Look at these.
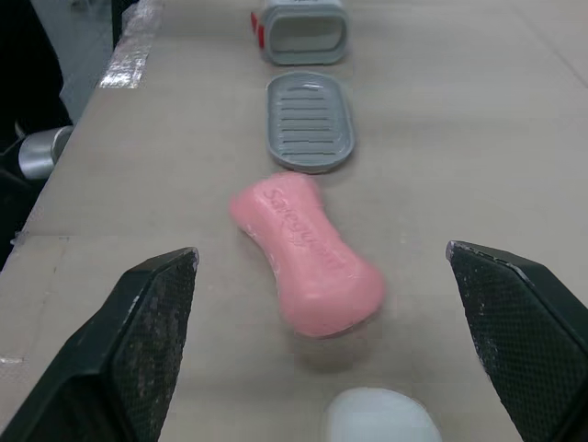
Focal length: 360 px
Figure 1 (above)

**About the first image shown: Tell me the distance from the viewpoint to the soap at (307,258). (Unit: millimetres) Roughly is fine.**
156 mm

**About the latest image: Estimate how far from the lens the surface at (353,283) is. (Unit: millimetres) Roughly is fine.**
152 mm

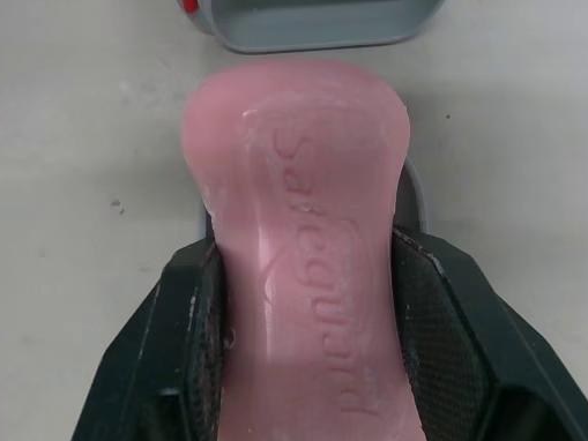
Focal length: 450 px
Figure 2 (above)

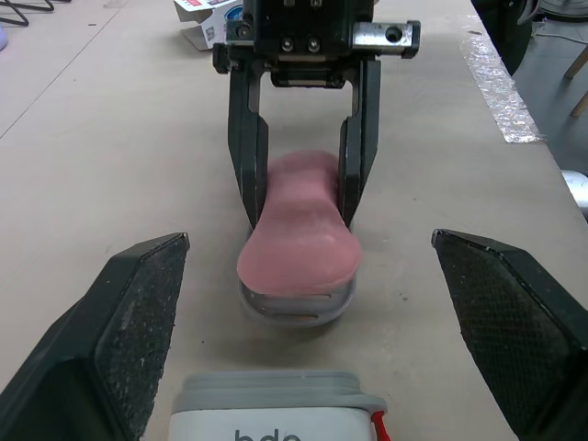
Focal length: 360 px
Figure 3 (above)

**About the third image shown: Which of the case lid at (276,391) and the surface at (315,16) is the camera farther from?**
the surface at (315,16)

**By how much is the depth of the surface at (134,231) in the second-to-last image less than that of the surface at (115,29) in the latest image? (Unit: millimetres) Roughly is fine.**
271 mm

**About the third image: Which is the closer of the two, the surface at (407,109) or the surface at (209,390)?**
the surface at (209,390)

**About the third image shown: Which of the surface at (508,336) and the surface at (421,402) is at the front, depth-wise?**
the surface at (508,336)

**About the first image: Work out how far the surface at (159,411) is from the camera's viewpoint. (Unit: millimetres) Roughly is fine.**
71 mm

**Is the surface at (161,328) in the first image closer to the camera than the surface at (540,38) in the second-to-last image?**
yes

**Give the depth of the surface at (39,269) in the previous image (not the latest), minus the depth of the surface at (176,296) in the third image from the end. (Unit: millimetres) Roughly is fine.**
28 mm

